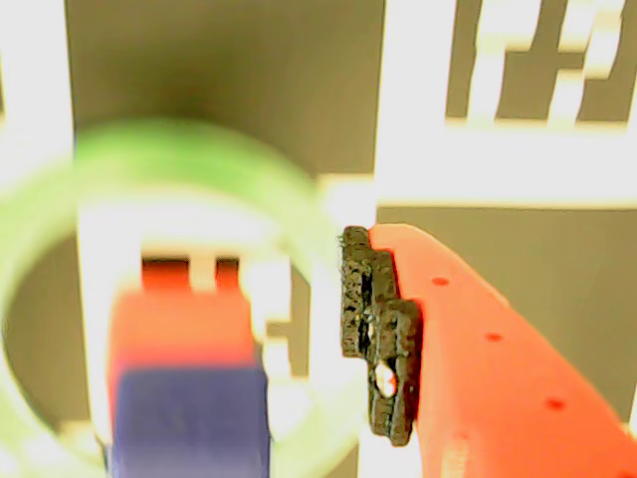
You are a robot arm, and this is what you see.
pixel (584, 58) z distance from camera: 12.1 cm
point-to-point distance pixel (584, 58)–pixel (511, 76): 1.5 cm
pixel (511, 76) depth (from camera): 12.3 cm
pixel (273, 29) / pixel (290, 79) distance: 1.0 cm
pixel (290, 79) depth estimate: 12.1 cm
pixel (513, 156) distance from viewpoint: 13.0 cm
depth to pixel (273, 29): 11.7 cm
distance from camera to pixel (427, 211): 13.4 cm
